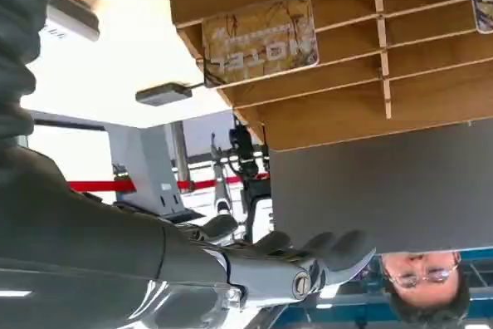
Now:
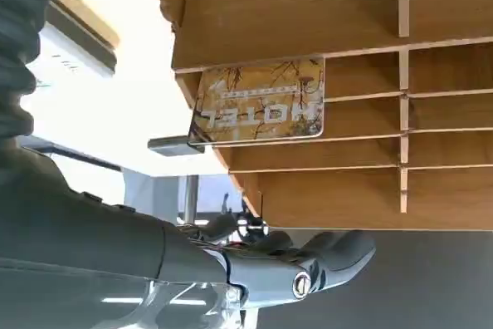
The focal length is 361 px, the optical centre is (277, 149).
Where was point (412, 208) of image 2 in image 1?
[396, 114]
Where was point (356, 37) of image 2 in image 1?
out of view
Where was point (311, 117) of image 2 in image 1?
[307, 49]
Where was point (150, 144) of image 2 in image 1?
[138, 97]
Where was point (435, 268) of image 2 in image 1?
[420, 163]
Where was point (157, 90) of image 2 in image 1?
[139, 42]
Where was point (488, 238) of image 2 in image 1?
[463, 130]
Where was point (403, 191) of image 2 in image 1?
[387, 100]
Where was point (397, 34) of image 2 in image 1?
out of view
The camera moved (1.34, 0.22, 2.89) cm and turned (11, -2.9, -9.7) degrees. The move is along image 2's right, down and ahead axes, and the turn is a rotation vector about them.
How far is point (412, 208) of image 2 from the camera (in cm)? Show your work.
In image 1: (396, 114)
Lens distortion: small
With the camera's turn undone = (396, 114) rotated by (-11, 2.9, 9.7) degrees = (416, 206)
Parallax in x = 416 - 412 = 4 px, too small to triangulate
Estimated depth ≈ 23.4 cm
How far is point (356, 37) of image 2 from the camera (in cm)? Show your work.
In image 1: out of view, so can't triangulate
Estimated depth ≈ 14.0 cm
